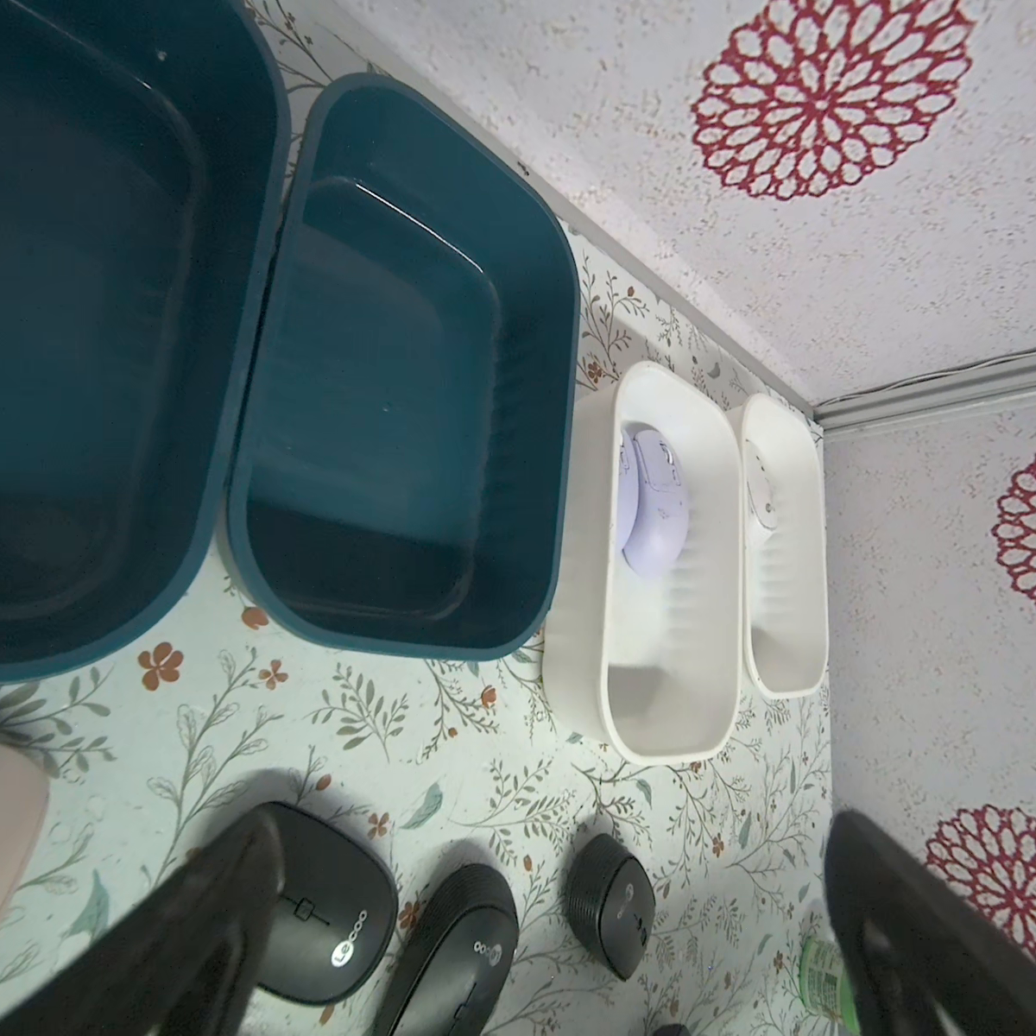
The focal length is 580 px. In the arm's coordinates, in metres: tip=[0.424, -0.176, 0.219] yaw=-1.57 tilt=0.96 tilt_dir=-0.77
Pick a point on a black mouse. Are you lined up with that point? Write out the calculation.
Black mouse: pixel (458, 955)
Going straight down, the gripper lands at: (201, 705)
Error right in the picture ≈ 0.116 m
Error up in the picture ≈ -0.123 m
Picture right, in the arm's axes = (cos(yaw), sin(yaw)) = (cos(-1.57), sin(-1.57)) = (0.001, -1.000)
Picture up, in the arm's axes = (-sin(yaw), cos(yaw)) = (1.000, 0.001)
Move = error right * picture right + error up * picture up = 0.116 * (0.001, -1.000) + (-0.123) * (1.000, 0.001) = (-0.123, -0.116) m
Target = tip + move = (0.424, -0.176) + (-0.123, -0.116) = (0.301, -0.292) m
Distance to move = sqrt((-0.123)^2 + (-0.116)^2) = 0.169 m
Lined up (within 0.02 m)? 0.169 >= 0.02, so no
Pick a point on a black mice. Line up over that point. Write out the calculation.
Black mice: pixel (337, 908)
Going straight down, the gripper lands at: (201, 705)
Error right in the picture ≈ -0.029 m (as if seen from straight overhead; perspective puts the point's pixel right of the landing spot)
Error up in the picture ≈ -0.006 m
Picture right, in the arm's axes = (cos(yaw), sin(yaw)) = (cos(-1.57), sin(-1.57)) = (0.001, -1.000)
Picture up, in the arm's axes = (-sin(yaw), cos(yaw)) = (1.000, 0.001)
Move = error right * picture right + error up * picture up = -0.029 * (0.001, -1.000) + (-0.006) * (1.000, 0.001) = (-0.006, 0.029) m
Target = tip + move = (0.424, -0.176) + (-0.006, 0.029) = (0.418, -0.147) m
Distance to move = sqrt((-0.006)^2 + 0.029^2) = 0.030 m
Lined up already (within 0.02 m)? 0.030 >= 0.02, so no
